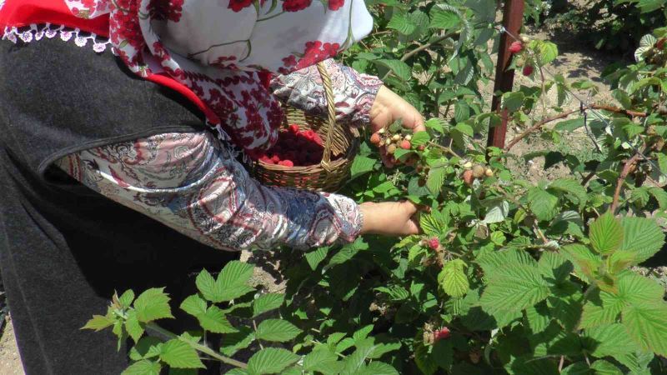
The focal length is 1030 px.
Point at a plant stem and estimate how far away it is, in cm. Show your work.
Location: (193, 345)
Edges: (146, 325), (247, 367)
Span in pixels = √((247 − 146)² + (367 − 325)²) = 109 px
Actual span ≈ 13.7 cm
Depth = focal length × actual span ÷ span in pixels = 1030 × 13.7 ÷ 109 = 129.5 cm
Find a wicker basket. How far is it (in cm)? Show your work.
Location: (333, 150)
Edges: (293, 187), (333, 92)
Span in pixels = √((333 − 293)² + (187 − 92)²) = 103 px
Actual span ≈ 15.8 cm
Depth = focal length × actual span ÷ span in pixels = 1030 × 15.8 ÷ 103 = 158.0 cm
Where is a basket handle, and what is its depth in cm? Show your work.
Location: (329, 115)
Edges: (323, 62), (329, 172)
Span in pixels = √((329 − 323)² + (172 − 62)²) = 110 px
Actual span ≈ 16.4 cm
Depth = focal length × actual span ÷ span in pixels = 1030 × 16.4 ÷ 110 = 153.6 cm
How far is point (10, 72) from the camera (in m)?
1.267
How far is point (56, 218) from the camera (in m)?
1.459
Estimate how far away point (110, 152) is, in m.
1.257
